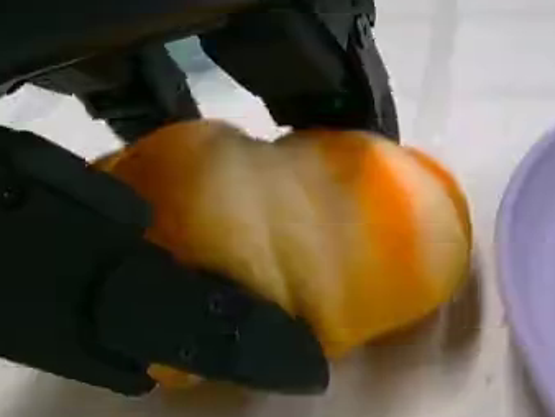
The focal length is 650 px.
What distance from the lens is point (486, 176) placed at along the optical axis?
21.7 centimetres

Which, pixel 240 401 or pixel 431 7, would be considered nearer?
pixel 240 401

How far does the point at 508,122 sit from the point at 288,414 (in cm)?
15.0

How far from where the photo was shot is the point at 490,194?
8.22 inches

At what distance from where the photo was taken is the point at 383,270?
138 millimetres

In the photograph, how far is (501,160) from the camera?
0.224 m

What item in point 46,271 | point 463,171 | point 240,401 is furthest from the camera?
point 463,171

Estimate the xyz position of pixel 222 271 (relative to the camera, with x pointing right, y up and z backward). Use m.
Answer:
(-0.010, -0.011, -0.114)

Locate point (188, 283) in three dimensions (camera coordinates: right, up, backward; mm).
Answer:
(-14, -12, -102)

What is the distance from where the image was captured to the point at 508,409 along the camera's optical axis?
144 mm

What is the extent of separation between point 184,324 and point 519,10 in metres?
0.305

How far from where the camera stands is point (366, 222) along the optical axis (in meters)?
0.136

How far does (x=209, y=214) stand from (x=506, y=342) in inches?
3.40

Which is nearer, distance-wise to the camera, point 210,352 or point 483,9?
point 210,352

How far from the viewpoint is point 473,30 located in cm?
32.3

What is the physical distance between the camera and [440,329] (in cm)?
16.5

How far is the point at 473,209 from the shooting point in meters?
0.204

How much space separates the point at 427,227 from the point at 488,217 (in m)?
0.065

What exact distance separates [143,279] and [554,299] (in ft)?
0.333

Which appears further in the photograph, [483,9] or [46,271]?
[483,9]

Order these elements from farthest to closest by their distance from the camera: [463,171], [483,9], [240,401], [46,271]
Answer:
[483,9], [463,171], [240,401], [46,271]

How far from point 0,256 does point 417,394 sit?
0.333ft

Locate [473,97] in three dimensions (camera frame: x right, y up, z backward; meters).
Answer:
(0.081, 0.046, -0.264)
